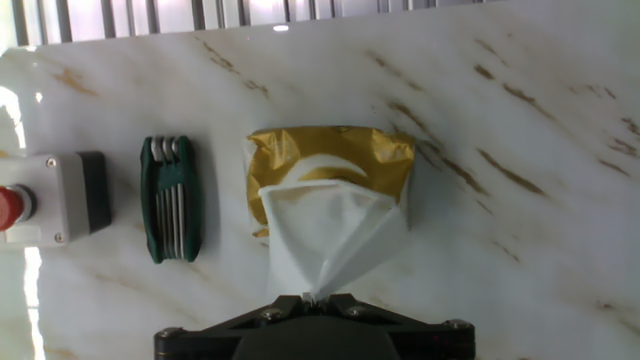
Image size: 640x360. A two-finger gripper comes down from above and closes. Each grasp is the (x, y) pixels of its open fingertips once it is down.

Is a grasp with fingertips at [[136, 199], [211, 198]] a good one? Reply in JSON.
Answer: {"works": true}

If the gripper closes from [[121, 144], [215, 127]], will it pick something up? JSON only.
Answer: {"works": false, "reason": "off_balance"}

